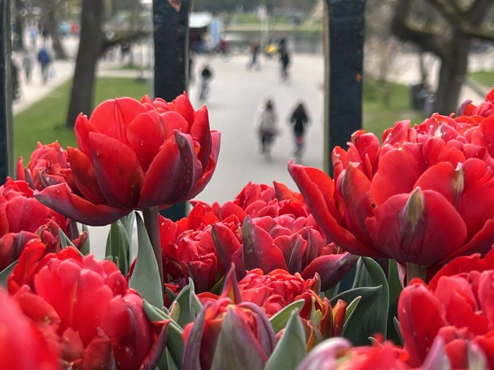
need width of the red petal with white edge located at <420, 237> about 48 millimeters
Estimate the camera's range to the red petal with white edge located at <420, 237>. about 644 millimeters
How long is it, the red tulip bloom located at <136, 159>? about 99 millimeters
